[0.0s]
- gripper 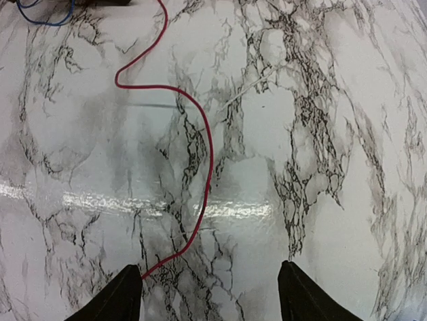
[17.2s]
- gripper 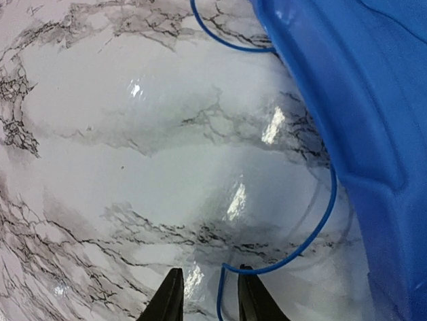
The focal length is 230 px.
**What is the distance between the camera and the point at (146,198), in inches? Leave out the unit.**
4.6

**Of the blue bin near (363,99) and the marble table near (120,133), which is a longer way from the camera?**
marble table

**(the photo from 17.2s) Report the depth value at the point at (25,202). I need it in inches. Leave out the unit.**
5.5

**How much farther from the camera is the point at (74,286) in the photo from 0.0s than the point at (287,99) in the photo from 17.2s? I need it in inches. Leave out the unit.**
0.9

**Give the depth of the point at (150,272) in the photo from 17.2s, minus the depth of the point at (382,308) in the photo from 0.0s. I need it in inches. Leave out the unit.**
-1.5

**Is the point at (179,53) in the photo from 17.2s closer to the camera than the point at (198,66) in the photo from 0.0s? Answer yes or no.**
yes

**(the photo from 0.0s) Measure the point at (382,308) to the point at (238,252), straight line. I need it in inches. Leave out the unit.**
6.7

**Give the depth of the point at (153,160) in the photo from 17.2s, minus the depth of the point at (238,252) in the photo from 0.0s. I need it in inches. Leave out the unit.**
-1.2

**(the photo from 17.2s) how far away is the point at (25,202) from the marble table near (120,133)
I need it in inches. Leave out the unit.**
4.3

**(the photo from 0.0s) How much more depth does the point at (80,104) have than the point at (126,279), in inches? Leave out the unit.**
2.5

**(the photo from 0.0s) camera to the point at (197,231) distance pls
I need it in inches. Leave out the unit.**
5.7

